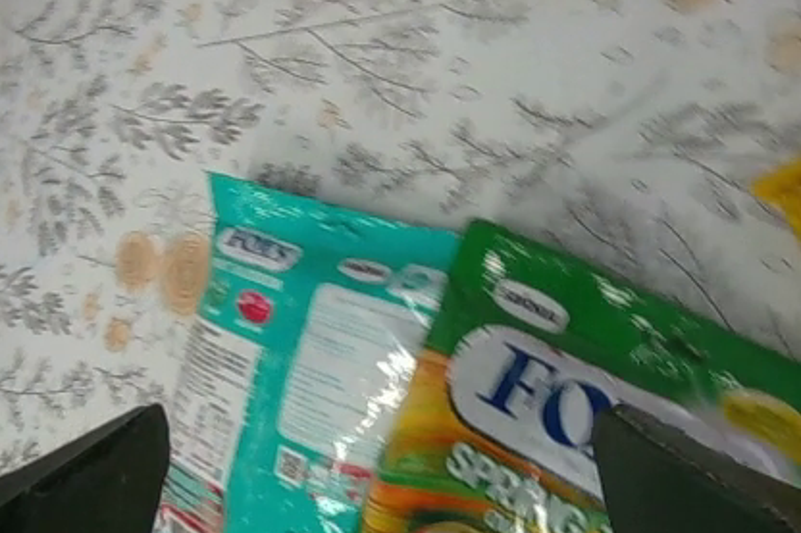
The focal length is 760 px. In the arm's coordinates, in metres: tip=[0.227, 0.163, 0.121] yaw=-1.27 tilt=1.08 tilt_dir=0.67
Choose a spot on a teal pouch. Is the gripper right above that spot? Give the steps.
Teal pouch: at (320, 301)
Going straight down, the gripper lands at: (549, 415)
Error right in the picture ≈ -0.090 m
Error up in the picture ≈ 0.041 m
Picture right, in the arm's axes = (cos(yaw), sin(yaw)) = (cos(-1.27), sin(-1.27)) = (0.296, -0.955)
Picture up, in the arm's axes = (-sin(yaw), cos(yaw)) = (0.955, 0.296)
Move = error right × picture right + error up × picture up = -0.090 × (0.296, -0.955) + 0.041 × (0.955, 0.296) = (0.013, 0.098) m
Goal = tip + move = (0.227, 0.163) + (0.013, 0.098) = (0.240, 0.261) m
Distance to move = √(0.013² + 0.098²) = 0.099 m
Lined up (within 0.02 m)? 0.099 ≥ 0.02, so no
